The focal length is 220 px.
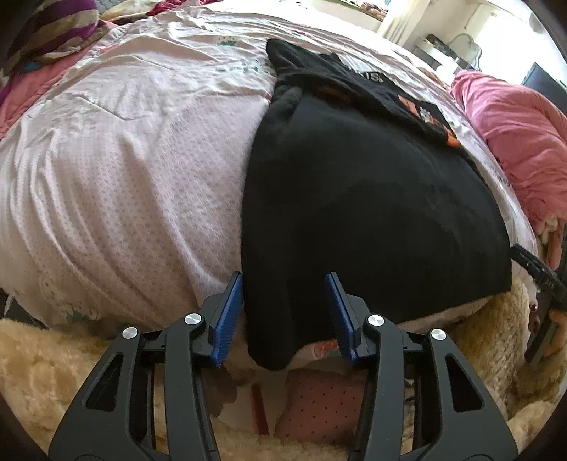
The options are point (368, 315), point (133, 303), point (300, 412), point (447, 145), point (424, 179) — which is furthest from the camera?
point (447, 145)

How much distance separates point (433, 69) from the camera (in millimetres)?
1863

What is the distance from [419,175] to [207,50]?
372mm

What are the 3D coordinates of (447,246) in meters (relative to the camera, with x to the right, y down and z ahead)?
(0.160, 0.020, 0.169)

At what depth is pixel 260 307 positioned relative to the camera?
115 mm

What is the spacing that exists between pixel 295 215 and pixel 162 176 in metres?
0.084

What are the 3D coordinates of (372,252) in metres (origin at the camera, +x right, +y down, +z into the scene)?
(0.062, 0.018, 0.143)

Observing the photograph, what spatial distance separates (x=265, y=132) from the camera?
0.473 ft

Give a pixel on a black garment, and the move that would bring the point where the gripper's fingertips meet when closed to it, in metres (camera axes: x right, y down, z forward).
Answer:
(372, 199), offset (0.069, -0.056, 0.026)

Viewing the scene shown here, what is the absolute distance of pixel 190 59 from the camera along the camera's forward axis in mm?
235

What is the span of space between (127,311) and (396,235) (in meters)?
0.203

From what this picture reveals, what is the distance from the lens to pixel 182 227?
0.116 m

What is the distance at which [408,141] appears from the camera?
0.757 ft

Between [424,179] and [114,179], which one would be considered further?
[424,179]

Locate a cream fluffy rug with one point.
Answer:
(43, 372)

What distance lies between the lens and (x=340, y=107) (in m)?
0.212

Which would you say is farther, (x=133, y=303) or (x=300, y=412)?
(x=300, y=412)

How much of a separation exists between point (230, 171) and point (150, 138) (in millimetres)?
70

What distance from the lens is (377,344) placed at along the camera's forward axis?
0.064 m
